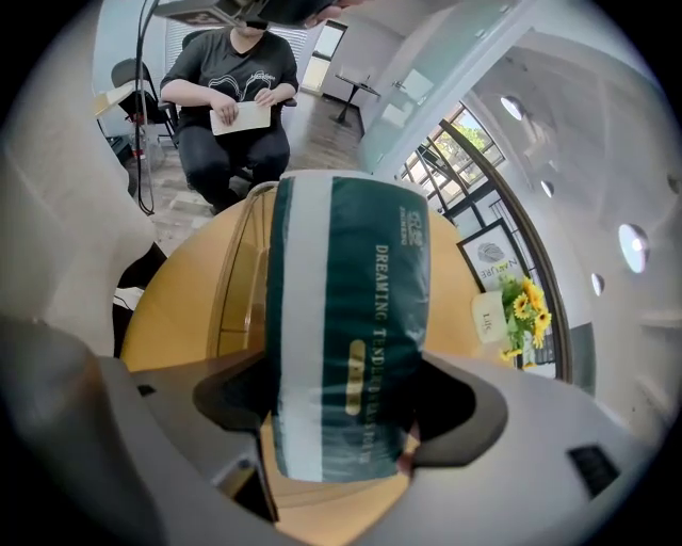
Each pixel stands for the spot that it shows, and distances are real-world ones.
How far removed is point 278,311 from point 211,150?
31.11 inches

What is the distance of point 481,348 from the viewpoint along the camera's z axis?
11.55 inches

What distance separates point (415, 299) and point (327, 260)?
0.048 metres

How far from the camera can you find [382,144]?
125.7 centimetres

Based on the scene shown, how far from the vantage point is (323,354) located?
0.070 m

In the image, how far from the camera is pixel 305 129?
62.07 inches

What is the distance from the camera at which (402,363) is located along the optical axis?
0.240ft

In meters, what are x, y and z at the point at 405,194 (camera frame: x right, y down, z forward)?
(0.036, -0.042, 0.080)

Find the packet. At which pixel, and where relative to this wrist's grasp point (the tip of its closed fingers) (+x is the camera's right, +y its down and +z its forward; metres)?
[346,319], offset (0.010, -0.030, -0.035)

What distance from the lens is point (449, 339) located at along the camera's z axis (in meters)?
0.259

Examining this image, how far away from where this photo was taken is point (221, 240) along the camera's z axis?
0.555 ft

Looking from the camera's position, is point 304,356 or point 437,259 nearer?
point 304,356

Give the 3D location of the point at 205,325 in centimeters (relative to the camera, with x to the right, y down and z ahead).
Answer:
(-14.5, 6.0, 13.5)

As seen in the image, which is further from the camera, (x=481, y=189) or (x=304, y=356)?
(x=481, y=189)

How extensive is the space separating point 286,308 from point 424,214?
8.9 centimetres

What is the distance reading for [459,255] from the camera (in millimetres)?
388

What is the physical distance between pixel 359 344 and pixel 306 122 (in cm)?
261.4

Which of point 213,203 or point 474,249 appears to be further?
point 213,203
